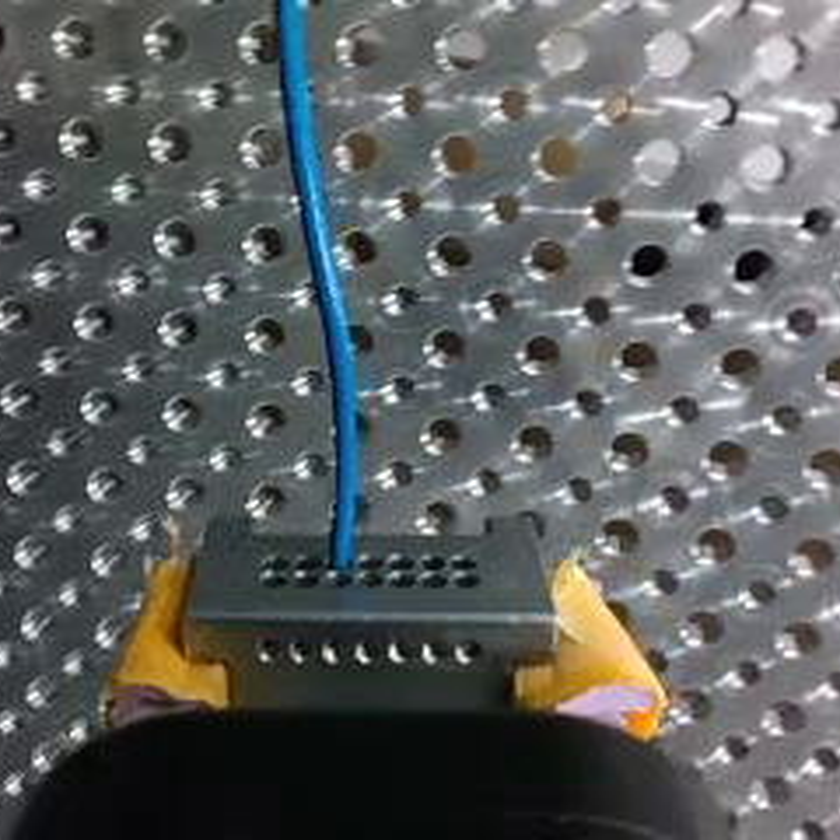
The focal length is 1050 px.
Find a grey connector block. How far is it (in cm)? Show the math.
Position in the image: (407, 631)
Edge pixels: (187, 614), (554, 614)
Apparent size = 554 - 187 = 367 px
Actual size ≈ 4.3 cm
Depth = focal length · actual size / apparent size = 1050 · 4.3 / 367 = 12.3 cm
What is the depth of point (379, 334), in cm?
22.9
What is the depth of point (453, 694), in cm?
12.8
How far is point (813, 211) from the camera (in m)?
0.208
